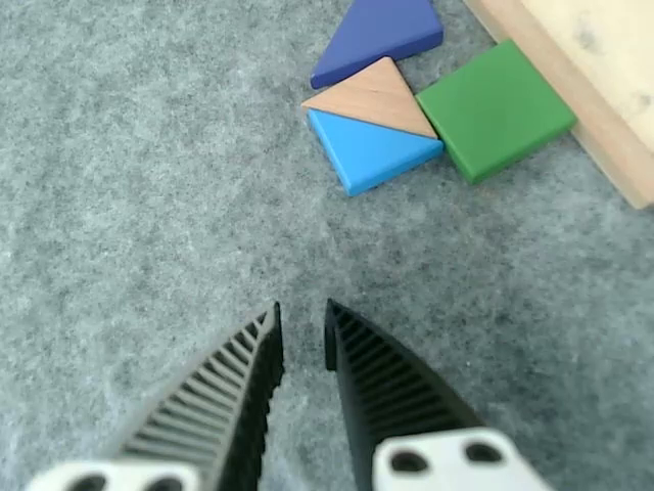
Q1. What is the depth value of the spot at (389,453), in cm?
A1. Around 7.3 cm

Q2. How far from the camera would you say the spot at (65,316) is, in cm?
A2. Around 16.5 cm

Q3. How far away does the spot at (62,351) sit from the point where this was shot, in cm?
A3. Around 16.2 cm

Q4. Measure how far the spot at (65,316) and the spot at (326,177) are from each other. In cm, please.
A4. Around 10.4 cm

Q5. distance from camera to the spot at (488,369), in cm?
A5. Around 14.1 cm

